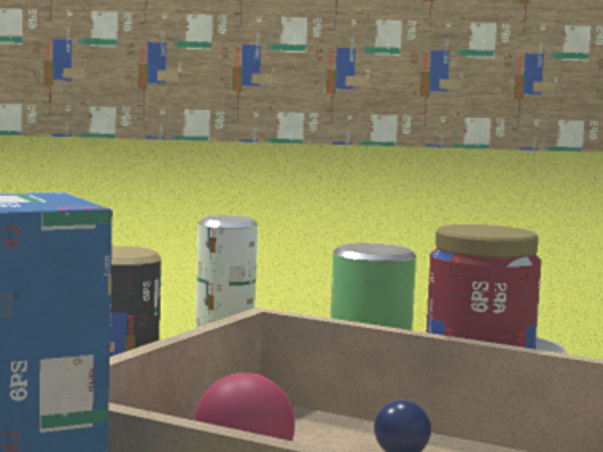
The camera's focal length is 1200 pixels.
Query: What's the z-distance of the can at 225,268 from the camera, in centimetres? Format: JSON
Result: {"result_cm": 103.9}
Query: What is the depth value of the ball at 403,428, in centimetres? Format: JSON
Result: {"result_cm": 82.7}
Query: Which is the more faraway one, pixel 587,440 or the box at 21,363? Format: JSON
Result: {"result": "pixel 587,440"}
Query: From where this photo was taken, how far away is pixel 322,292, in centimetres? Format: JSON
Result: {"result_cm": 144.1}
Query: Pixel 406,373 — depth, in centimetres? Format: JSON
Result: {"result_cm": 91.1}
